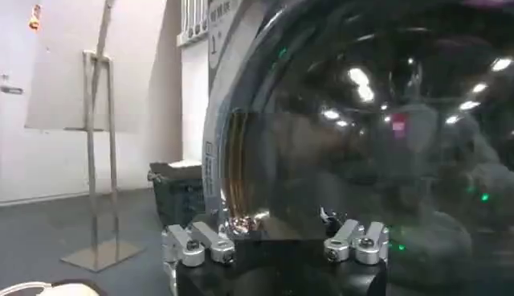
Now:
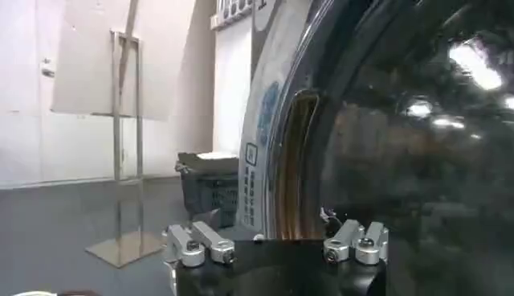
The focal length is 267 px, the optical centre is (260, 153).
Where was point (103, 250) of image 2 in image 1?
[79, 258]
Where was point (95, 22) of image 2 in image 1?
[67, 45]
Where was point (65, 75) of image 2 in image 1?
[39, 93]
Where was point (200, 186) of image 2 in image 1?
[172, 193]
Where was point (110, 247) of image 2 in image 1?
[87, 254]
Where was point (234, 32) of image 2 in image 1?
[198, 50]
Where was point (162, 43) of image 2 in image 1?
[132, 61]
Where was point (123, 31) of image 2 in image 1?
[94, 52]
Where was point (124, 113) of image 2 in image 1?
[97, 127]
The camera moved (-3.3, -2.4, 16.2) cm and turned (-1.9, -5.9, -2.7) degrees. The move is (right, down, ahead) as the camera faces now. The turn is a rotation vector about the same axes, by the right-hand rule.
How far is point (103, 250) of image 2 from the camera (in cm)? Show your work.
Same point in image 1: (79, 258)
Lens distortion: small
Without the rotation = (79, 258) rotated by (1.9, 5.9, 2.7) degrees = (114, 235)
Shift in y = 235 - 250 = -15 px
Pixels from centre = 235 - 153 = 82 px
Depth = (focal length · move down - pixels from centre · move ahead) / shift = (267 · (-2.4) - 82 · 16.2) / (-15) = (-640.8 - 1328.4) / (-15) = -1969.2 / (-15) = 131.3 cm
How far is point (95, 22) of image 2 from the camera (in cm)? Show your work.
Same point in image 1: (67, 45)
Lens distortion: small
Without the rotation = (67, 45) rotated by (1.9, 5.9, 2.7) degrees = (109, 34)
Shift in x = 109 - 95 = 14 px
Pixels from centre = 109 - 260 = -151 px
Depth = (focal length · move right - pixels from centre · move ahead) / shift = (267 · (-3.3) - (-151) · 16.2) / 14 = (-881.1 - (-2446.2)) / 14 = 1565.1 / 14 = 111.8 cm
